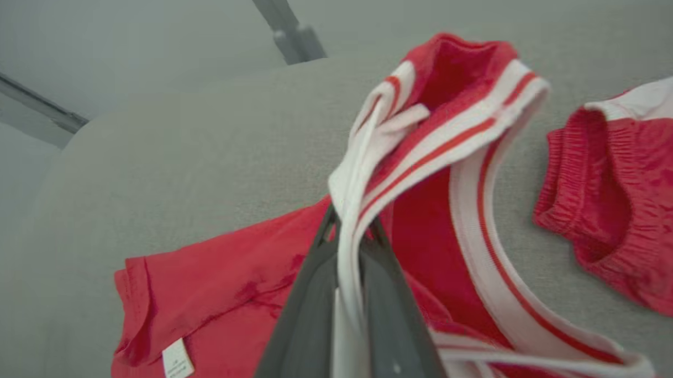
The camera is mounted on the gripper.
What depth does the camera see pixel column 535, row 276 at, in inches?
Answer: 7.1 in
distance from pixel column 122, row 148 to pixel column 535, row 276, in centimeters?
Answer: 52.2 cm
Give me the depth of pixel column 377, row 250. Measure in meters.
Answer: 0.079 m
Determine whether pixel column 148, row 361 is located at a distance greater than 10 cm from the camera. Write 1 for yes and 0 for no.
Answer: 1
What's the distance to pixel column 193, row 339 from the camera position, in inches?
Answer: 9.5 in
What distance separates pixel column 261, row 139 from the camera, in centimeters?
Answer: 30.7 cm
